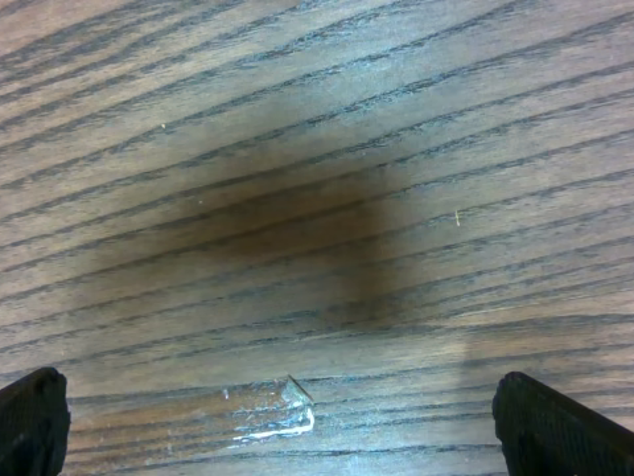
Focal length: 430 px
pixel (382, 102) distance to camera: 0.108 meters
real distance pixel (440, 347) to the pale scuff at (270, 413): 0.051 meters
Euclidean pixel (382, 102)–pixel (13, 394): 0.101 meters
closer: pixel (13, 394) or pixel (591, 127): Pixel (13, 394)
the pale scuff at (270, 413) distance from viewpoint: 0.121 meters
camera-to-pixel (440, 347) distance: 0.117 meters
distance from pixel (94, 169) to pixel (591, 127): 0.127 meters
